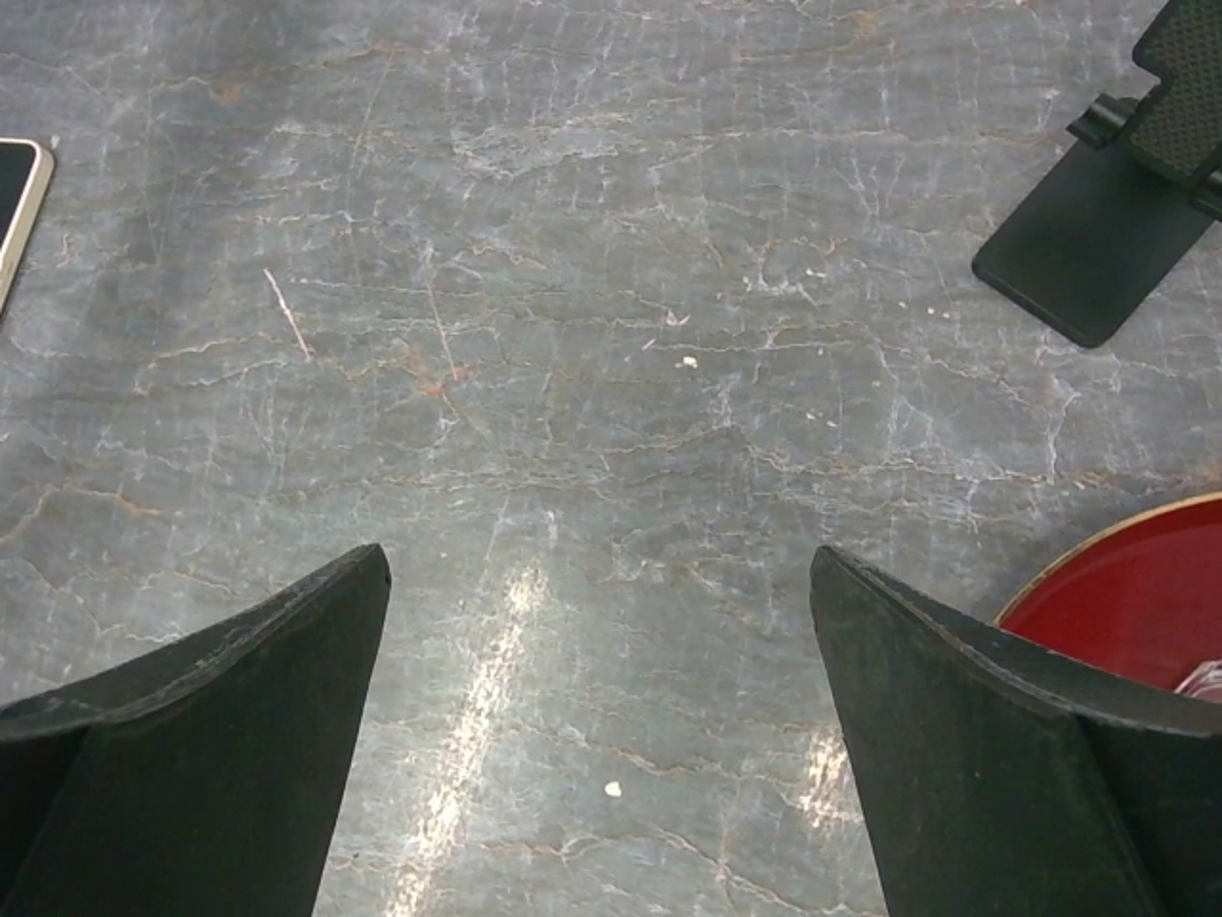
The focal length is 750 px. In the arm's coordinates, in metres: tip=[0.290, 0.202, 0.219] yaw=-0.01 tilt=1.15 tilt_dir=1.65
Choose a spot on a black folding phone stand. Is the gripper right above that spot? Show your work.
Black folding phone stand: pixel (1131, 199)
Where the gripper would land: (687, 625)
Offset right in the picture ≈ 0.214 m
Offset up in the picture ≈ 0.188 m
Picture right, in the arm's axes = (cos(yaw), sin(yaw)) = (cos(-0.01), sin(-0.01)) = (1.000, -0.010)
Picture up, in the arm's axes = (-sin(yaw), cos(yaw)) = (0.010, 1.000)
Move = offset right × picture right + offset up × picture up = 0.214 × (1.000, -0.010) + 0.188 × (0.010, 1.000) = (0.216, 0.186) m
Goal = tip + move = (0.290, 0.202) + (0.216, 0.186) = (0.506, 0.388) m
Length of the move = √(0.216² + 0.186²) = 0.285 m
Lined up (within 0.02 m)? 0.285 ≥ 0.02, so no
